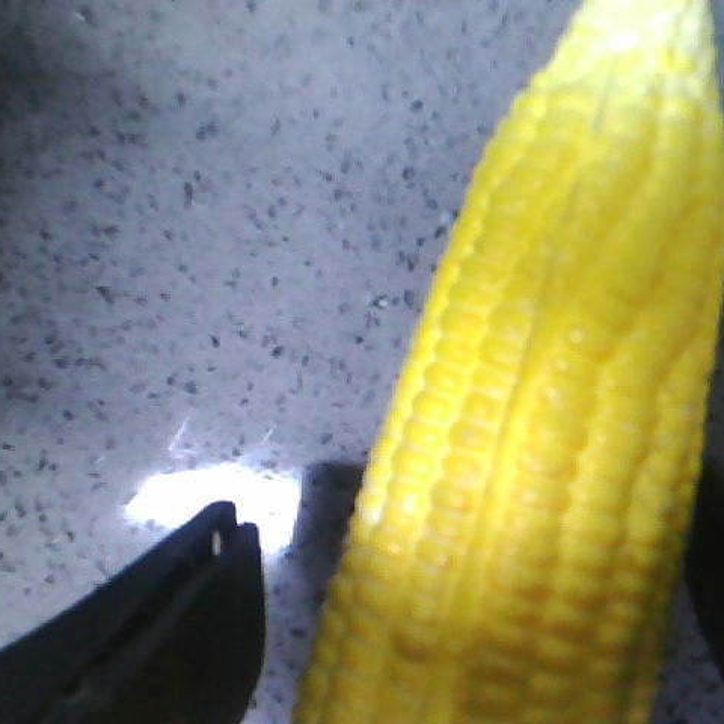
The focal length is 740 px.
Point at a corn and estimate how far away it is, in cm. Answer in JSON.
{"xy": [503, 584], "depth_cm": 9.3}
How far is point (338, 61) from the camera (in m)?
0.151
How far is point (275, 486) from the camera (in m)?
0.144
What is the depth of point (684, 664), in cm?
13.3
